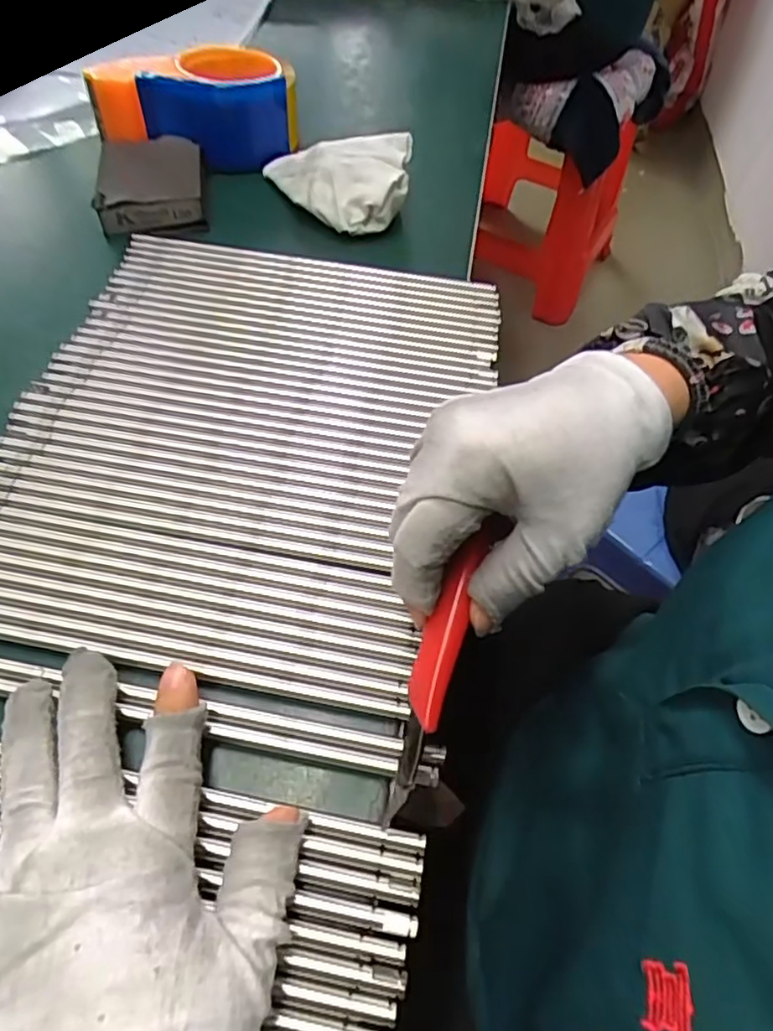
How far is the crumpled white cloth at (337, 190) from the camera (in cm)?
45.6
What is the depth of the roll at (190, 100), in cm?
47.9
